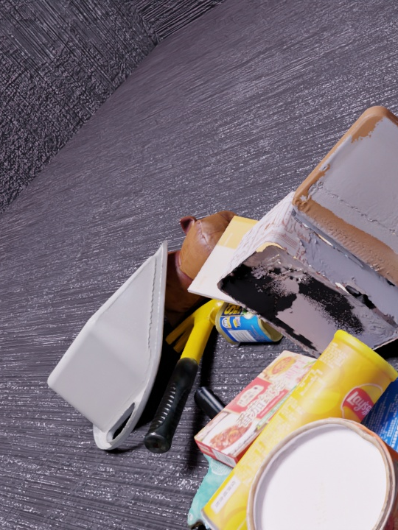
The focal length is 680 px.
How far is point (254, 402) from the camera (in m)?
0.727
